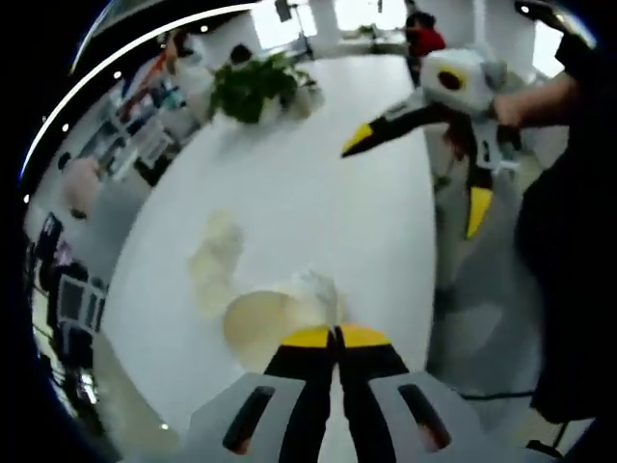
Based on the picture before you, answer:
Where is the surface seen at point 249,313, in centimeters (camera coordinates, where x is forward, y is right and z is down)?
(9.7, -4.3, 4.1)

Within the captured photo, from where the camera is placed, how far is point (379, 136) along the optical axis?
208 mm

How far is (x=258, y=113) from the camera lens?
2.011 ft

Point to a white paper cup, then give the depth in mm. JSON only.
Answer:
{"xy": [272, 319], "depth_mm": 95}

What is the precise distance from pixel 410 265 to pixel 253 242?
1.075 ft

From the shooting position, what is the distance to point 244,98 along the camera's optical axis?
525 mm

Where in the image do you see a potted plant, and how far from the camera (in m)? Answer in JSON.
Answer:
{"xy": [255, 84], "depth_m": 0.506}

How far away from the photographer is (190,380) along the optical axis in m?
0.291

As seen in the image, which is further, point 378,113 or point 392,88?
point 392,88

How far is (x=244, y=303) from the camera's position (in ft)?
0.321

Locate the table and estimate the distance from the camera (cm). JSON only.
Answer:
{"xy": [319, 203], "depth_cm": 45.1}

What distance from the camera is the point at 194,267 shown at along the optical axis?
33.3 cm

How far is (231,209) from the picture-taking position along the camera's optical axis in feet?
1.654

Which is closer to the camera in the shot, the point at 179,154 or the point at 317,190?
the point at 317,190

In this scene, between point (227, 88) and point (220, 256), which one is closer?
point (220, 256)

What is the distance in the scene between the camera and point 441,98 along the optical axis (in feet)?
0.512

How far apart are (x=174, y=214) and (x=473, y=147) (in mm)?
810

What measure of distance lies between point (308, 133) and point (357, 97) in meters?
0.320

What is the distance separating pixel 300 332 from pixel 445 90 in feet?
0.765

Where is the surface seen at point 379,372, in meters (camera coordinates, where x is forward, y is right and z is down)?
(0.064, 0.018, 0.051)
